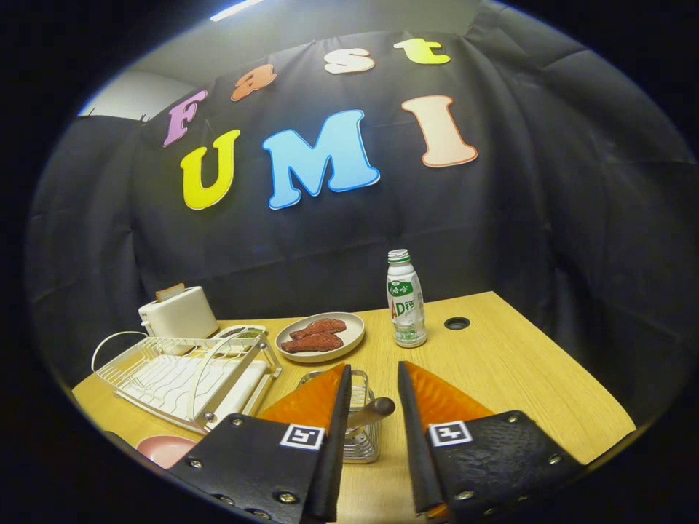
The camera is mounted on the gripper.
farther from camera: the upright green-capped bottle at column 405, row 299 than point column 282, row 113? No
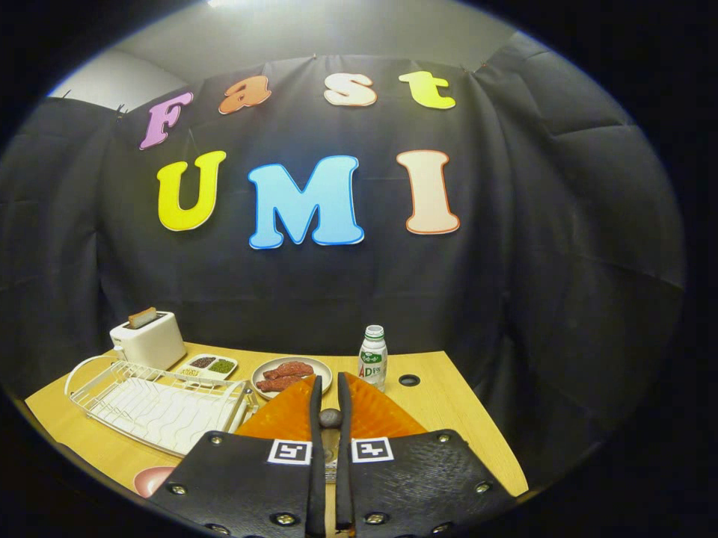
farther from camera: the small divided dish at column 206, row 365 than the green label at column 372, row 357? Yes
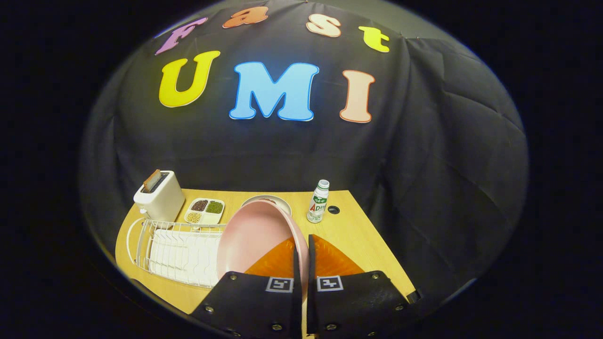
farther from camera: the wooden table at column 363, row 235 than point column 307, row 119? No
